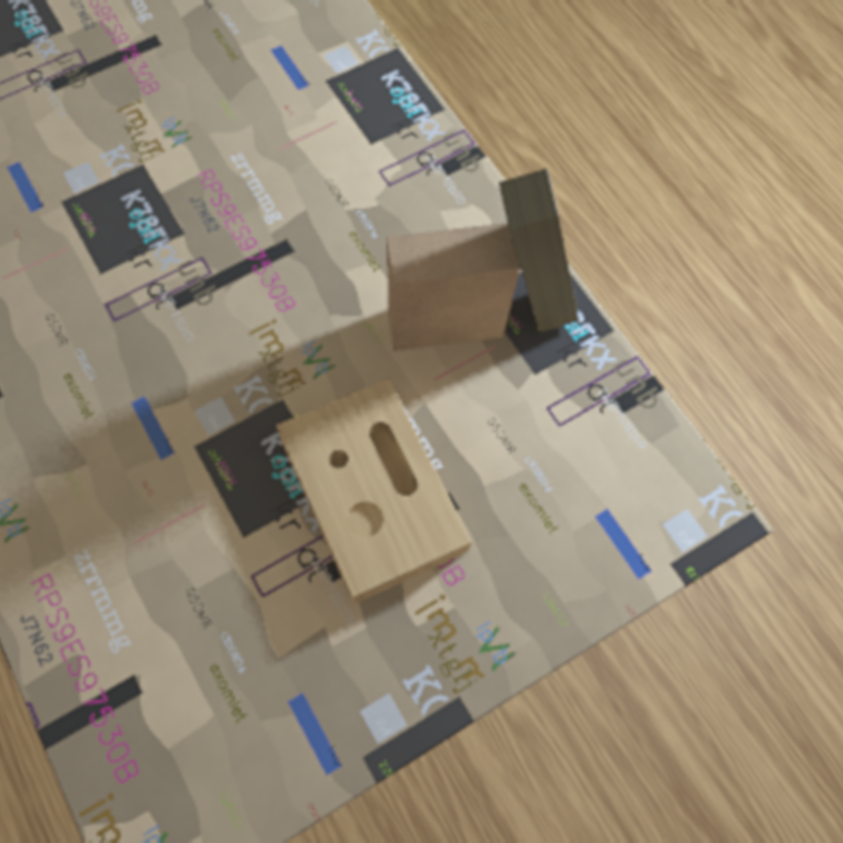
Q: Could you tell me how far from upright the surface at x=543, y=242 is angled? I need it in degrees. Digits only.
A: 0
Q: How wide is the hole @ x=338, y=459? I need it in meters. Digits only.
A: 0.017
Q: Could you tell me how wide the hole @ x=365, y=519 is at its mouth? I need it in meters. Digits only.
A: 0.030
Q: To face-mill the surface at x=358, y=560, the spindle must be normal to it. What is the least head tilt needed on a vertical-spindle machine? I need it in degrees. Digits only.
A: 0
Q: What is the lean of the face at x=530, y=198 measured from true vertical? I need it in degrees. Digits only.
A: 74
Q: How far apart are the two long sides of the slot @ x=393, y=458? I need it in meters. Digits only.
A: 0.020
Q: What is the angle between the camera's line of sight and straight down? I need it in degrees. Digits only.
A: 22
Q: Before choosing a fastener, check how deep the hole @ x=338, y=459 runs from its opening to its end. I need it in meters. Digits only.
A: 0.015
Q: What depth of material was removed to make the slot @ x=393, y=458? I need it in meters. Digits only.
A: 0.024
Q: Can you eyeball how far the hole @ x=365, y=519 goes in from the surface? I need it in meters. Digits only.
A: 0.006
